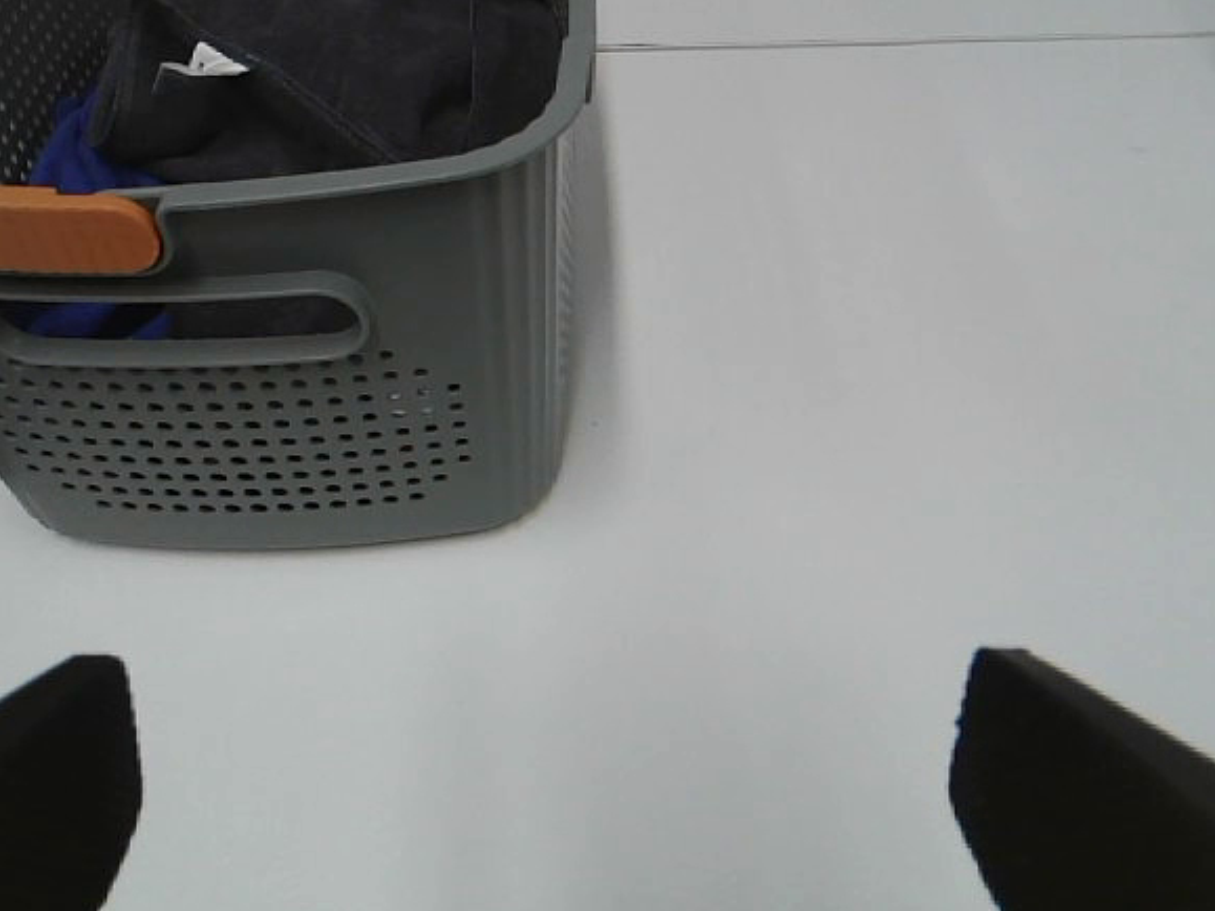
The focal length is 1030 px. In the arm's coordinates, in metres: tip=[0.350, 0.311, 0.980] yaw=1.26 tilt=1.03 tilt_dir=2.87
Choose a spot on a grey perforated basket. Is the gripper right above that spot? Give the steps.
Grey perforated basket: pixel (280, 395)
Spot straight below the gripper: below the picture
Gap right in the picture ≈ -0.096 m
Gap up in the picture ≈ 0.184 m
Picture right, in the arm's axes = (cos(yaw), sin(yaw)) = (cos(1.26), sin(1.26)) = (0.306, 0.952)
Picture up, in the arm's axes = (-sin(yaw), cos(yaw)) = (-0.952, 0.306)
Move = gap right × picture right + gap up × picture up = -0.096 × (0.306, 0.952) + 0.184 × (-0.952, 0.306) = (-0.205, -0.035) m
New position = tip + move = (0.350, 0.311) + (-0.205, -0.035) = (0.145, 0.276) m
Distance to move = √((-0.205)² + (-0.035)²) = 0.208 m
Lined up (within 0.02 m)? 0.208 ≥ 0.02, so no
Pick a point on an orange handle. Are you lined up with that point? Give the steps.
Orange handle: pixel (19, 223)
Spot straight below the gripper: below the picture
Gap right in the picture ≈ -0.147 m
Gap up in the picture ≈ 0.177 m
Picture right, in the arm's axes = (cos(yaw), sin(yaw)) = (cos(1.26), sin(1.26)) = (0.306, 0.952)
Picture up, in the arm's axes = (-sin(yaw), cos(yaw)) = (-0.952, 0.306)
Move = gap right × picture right + gap up × picture up = -0.147 × (0.306, 0.952) + 0.177 × (-0.952, 0.306) = (-0.213, -0.086) m
New position = tip + move = (0.350, 0.311) + (-0.213, -0.086) = (0.137, 0.225) m
Distance to move = √((-0.213)² + (-0.086)²) = 0.230 m
Lined up (within 0.02 m)? 0.230 ≥ 0.02, so no
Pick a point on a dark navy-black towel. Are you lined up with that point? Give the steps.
Dark navy-black towel: pixel (343, 91)
Spot straight below the gripper: below the picture
Gap right in the picture ≈ -0.090 m
Gap up in the picture ≈ 0.343 m
Picture right, in the arm's axes = (cos(yaw), sin(yaw)) = (cos(1.26), sin(1.26)) = (0.306, 0.952)
Picture up, in the arm's axes = (-sin(yaw), cos(yaw)) = (-0.952, 0.306)
Move = gap right × picture right + gap up × picture up = -0.090 × (0.306, 0.952) + 0.343 × (-0.952, 0.306) = (-0.354, 0.019) m
New position = tip + move = (0.350, 0.311) + (-0.354, 0.019) = (-0.004, 0.330) m
Distance to move = √((-0.354)² + 0.019²) = 0.355 m
Lined up (within 0.02 m)? 0.355 ≥ 0.02, so no
